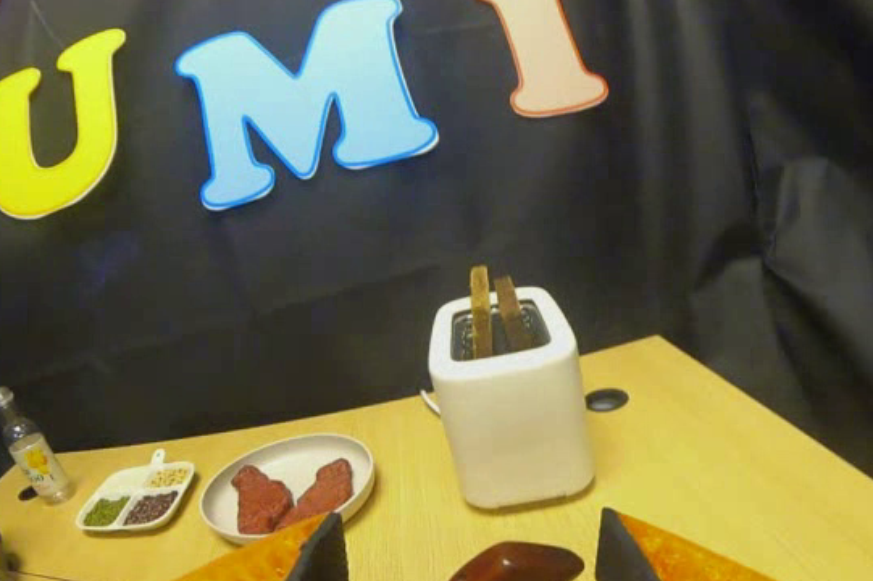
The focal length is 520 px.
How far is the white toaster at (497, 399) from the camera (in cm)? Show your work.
Physical size ≈ 11.2 cm
Opposite edges: (437, 409), (581, 387)
Size in pixels = √((581 − 437)² + (409 − 387)²) = 146 px
Depth = focal length × physical size / size in pixels = 520 × 11.2 / 146 = 39.9 cm
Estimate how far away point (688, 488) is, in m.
0.388
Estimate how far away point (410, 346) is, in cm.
76.2
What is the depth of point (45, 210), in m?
0.597
